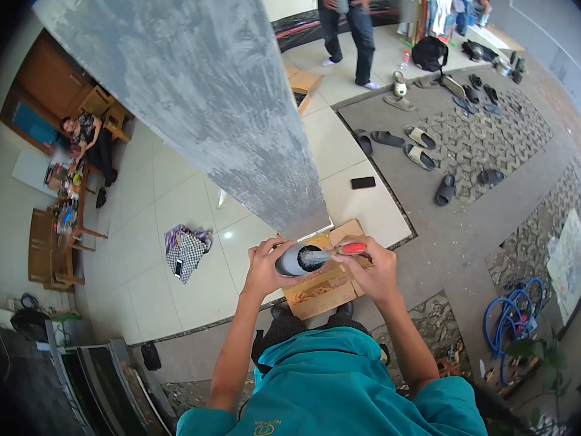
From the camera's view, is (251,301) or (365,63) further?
(365,63)

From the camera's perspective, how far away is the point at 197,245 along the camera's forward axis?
1522 millimetres

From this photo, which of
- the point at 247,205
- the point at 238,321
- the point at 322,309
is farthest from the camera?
the point at 322,309

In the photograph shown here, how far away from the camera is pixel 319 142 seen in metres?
1.511

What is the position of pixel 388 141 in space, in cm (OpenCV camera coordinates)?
(70.0, -55.3, 142.8)

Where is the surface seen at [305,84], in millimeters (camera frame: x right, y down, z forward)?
(107, -1078, 1565)

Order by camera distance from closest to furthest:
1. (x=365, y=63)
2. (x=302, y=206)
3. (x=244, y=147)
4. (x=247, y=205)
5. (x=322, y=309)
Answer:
(x=244, y=147)
(x=247, y=205)
(x=302, y=206)
(x=322, y=309)
(x=365, y=63)

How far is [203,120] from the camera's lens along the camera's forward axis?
0.357 metres

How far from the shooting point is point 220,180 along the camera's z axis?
534 mm

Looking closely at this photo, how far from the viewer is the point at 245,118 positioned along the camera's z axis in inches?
15.64

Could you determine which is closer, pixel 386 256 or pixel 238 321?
pixel 386 256

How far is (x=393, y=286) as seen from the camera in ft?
1.013

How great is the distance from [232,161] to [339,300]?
103.4 centimetres

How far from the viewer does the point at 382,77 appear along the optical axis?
1480 mm

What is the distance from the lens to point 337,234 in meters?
1.264

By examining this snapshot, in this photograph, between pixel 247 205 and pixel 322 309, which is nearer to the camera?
pixel 247 205

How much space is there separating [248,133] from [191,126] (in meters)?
0.126

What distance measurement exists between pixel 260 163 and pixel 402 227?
3.567ft

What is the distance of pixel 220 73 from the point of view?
0.943 feet

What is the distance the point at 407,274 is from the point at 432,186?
63.5 cm

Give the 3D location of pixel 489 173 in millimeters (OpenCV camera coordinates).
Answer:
(1493, -335, 1159)

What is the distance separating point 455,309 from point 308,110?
5.915 ft

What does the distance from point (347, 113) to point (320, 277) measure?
4.107ft
